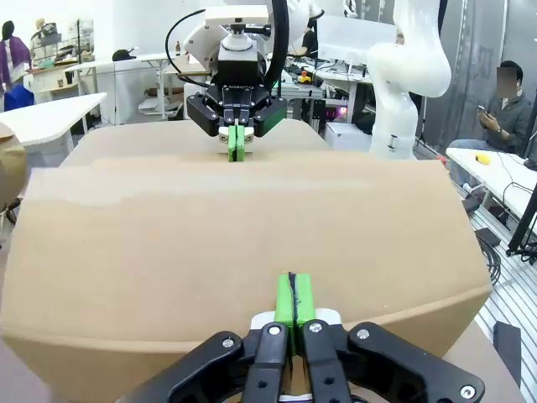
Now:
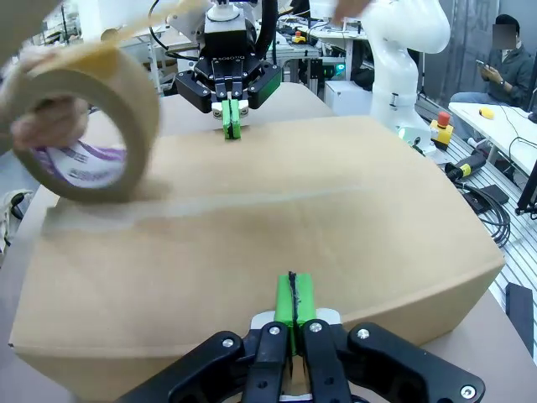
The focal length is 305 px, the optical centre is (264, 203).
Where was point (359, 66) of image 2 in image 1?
[361, 110]
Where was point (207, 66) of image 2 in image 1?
[218, 92]
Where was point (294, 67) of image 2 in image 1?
[297, 107]
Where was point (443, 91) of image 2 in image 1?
[442, 138]
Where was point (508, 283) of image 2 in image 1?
[496, 321]
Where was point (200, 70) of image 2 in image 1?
[210, 96]
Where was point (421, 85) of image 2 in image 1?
[421, 131]
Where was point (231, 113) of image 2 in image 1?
[236, 138]
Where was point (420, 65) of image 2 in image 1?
[421, 110]
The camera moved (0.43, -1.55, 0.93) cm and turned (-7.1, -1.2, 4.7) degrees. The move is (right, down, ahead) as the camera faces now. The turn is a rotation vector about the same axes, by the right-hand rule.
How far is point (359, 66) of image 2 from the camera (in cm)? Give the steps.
In image 1: (361, 110)
Lens distortion: too large to triangulate
Estimated depth ≈ 229.9 cm
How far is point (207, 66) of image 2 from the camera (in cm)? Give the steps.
In image 1: (218, 92)
Lens distortion: too large to triangulate
Estimated depth ≈ 34.4 cm
